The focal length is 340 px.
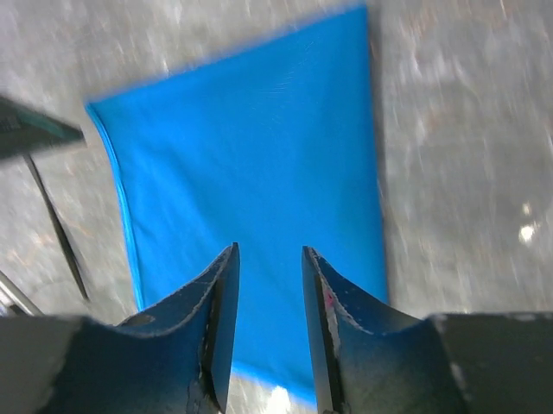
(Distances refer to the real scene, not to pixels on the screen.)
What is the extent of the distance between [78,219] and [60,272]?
0.335ft

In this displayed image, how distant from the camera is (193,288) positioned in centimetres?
9.6

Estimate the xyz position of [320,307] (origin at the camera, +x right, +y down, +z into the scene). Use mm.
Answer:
(12, 25, 86)

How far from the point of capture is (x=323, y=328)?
0.255 feet

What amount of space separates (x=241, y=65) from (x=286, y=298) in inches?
6.34

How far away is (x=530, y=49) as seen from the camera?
143 millimetres

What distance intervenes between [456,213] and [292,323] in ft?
0.43

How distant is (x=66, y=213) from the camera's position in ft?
1.28

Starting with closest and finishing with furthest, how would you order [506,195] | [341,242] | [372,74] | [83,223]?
[506,195] → [372,74] → [341,242] → [83,223]

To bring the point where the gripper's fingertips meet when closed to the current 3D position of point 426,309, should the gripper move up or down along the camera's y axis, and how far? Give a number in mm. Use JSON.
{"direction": "down", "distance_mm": 36}

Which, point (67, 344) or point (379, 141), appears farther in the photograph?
point (379, 141)

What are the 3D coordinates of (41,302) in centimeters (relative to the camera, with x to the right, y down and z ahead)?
(-33.4, 13.6, 47.9)

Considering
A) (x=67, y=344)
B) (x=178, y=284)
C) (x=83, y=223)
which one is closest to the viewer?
(x=67, y=344)

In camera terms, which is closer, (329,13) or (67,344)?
(67,344)

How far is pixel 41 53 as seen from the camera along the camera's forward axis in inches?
13.87

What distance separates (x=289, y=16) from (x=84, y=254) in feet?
1.11

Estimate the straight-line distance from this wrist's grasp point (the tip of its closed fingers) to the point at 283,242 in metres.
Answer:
0.08

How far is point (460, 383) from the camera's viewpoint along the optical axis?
30 mm

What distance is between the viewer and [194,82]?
0.25 m

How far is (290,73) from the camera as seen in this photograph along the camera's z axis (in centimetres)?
20.3

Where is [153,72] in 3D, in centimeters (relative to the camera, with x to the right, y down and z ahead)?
(-9.7, -10.8, 26.8)

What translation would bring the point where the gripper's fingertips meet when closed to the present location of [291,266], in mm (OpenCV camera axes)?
(13, 19, 80)

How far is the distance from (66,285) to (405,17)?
1.515 ft

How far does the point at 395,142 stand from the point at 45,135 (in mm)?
241

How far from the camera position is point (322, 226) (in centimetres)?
21.0

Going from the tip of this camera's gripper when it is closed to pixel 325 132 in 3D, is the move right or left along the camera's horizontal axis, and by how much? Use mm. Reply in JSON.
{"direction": "right", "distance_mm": 31}

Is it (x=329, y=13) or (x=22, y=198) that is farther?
(x=22, y=198)
